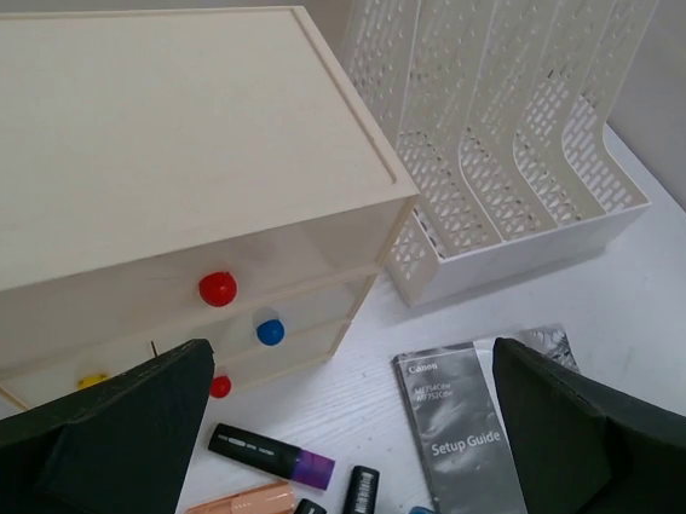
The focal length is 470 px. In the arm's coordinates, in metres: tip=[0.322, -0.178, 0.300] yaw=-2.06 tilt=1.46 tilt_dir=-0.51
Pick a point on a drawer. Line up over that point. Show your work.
Drawer: at (32, 323)
Where the gripper would land: (273, 499)
Gap right in the image ≈ -0.126 m
Gap up in the image ≈ 0.034 m
Image right, in the arm's axes = (cos(yaw), sin(yaw)) = (cos(-2.06), sin(-2.06)) = (-0.470, -0.883)
Image up, in the arm's axes = (-sin(yaw), cos(yaw)) = (0.883, -0.470)
Move = gap right × image right + gap up × image up = -0.126 × (-0.470, -0.883) + 0.034 × (0.883, -0.470) = (0.089, 0.095) m
Target = tip + move = (0.322, -0.178) + (0.089, 0.095) = (0.411, -0.083) m
Distance to move = √(0.089² + 0.095²) = 0.130 m
Lined up before moving (within 0.02 m)? 0.130 ≥ 0.02, so no
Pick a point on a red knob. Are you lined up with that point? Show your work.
Red knob: at (217, 289)
Where the gripper would land: (273, 499)
Gap right in the image ≈ -0.052 m
Gap up in the image ≈ 0.066 m
Image right, in the arm's axes = (cos(yaw), sin(yaw)) = (cos(-2.06), sin(-2.06)) = (-0.470, -0.883)
Image up, in the arm's axes = (-sin(yaw), cos(yaw)) = (0.883, -0.470)
Move = gap right × image right + gap up × image up = -0.052 × (-0.470, -0.883) + 0.066 × (0.883, -0.470) = (0.083, 0.015) m
Target = tip + move = (0.322, -0.178) + (0.083, 0.015) = (0.405, -0.163) m
Distance to move = √(0.083² + 0.015²) = 0.084 m
Lined up (within 0.02 m)? 0.084 ≥ 0.02, so no
